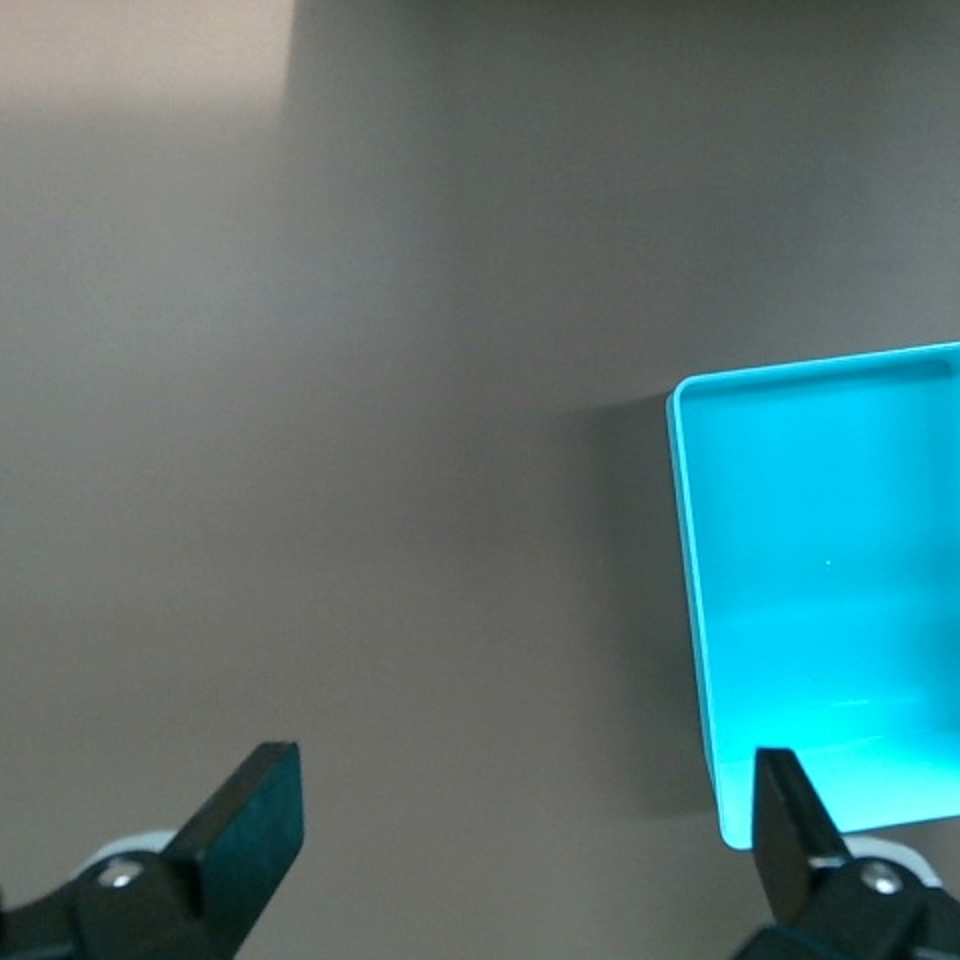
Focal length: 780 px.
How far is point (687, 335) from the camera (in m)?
0.570
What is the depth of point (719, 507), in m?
0.585
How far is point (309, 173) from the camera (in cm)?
54.6
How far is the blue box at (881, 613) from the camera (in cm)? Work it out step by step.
Actual size: about 32.2 cm
Opposite edges: (853, 357), (904, 820)
Apparent size = sqrt((904 - 853)^2 + (820 - 357)^2) = 466 px
Distance from the camera = focal length * actual size / apparent size = 780 * 32.2 / 466 = 53.9 cm
